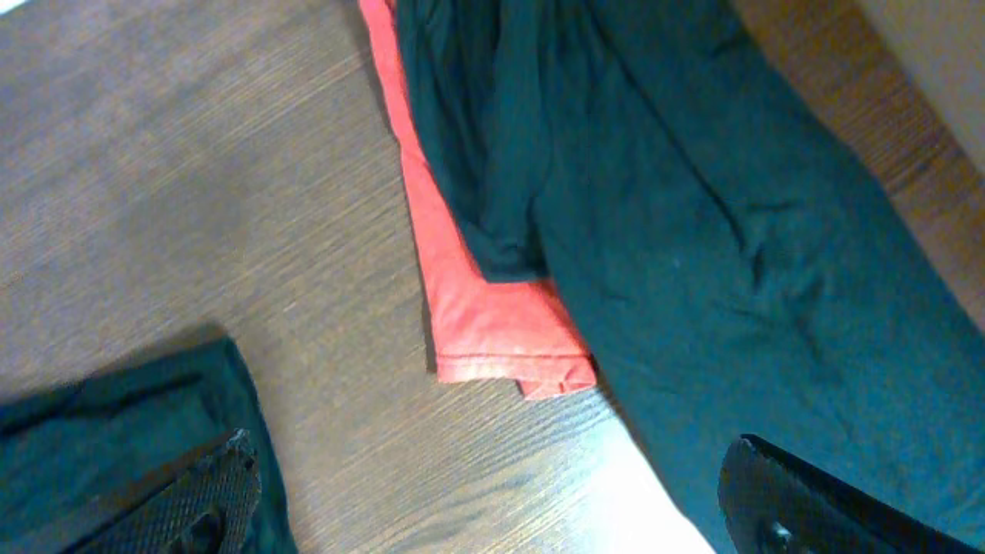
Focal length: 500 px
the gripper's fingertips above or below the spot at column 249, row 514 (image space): above
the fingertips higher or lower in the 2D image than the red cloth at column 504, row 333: lower
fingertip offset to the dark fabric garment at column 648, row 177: right: 91 mm, then up: 3 mm, then forward: 215 mm
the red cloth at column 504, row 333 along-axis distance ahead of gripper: 186 mm
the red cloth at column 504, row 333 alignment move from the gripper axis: right: 8 mm, then down: 85 mm
